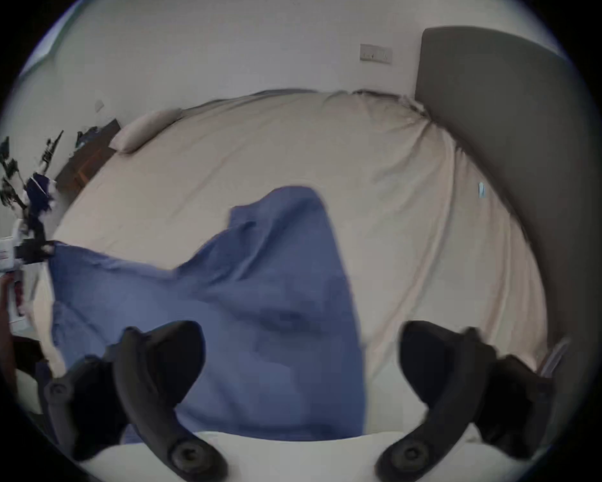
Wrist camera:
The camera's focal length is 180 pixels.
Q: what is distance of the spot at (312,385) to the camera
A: Maybe 5.6 in.
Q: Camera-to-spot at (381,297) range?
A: The spot at (381,297) sits about 7.3 in away.
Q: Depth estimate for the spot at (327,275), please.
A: About 8.1 in from the camera.
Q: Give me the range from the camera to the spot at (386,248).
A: I'd estimate 8.6 in.
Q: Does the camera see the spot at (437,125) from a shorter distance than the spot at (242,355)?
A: no
